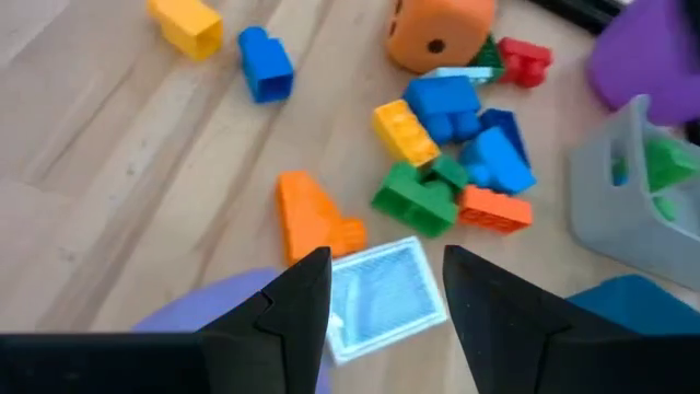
(1) The green brick at column 417, row 203 within 10in of the fingers' ends?
Solution: Yes.
(2) If we only count the gripper's forward direction, how far is the orange brick at column 494, row 211 from the fingertips, in inches?
Solution: 6.8in.
(3) How far is the purple cup at column 642, row 60 beyond where the jaws currently end, along the gripper axis, in inches?
Solution: 12.4in.
(4) What is the projected distance from the fingertips to the grey bin at column 620, row 228 along the approach direction, in inches?
Solution: 7.0in.
(5) In the eye-in-hand camera, how far vertically is the purple cup at column 642, row 60 from the gripper's approach line, in inches?
Solution: Up 2.5in.
(6) Is the grey bin at column 620, row 228 right of the gripper or left of it?
Solution: Right.
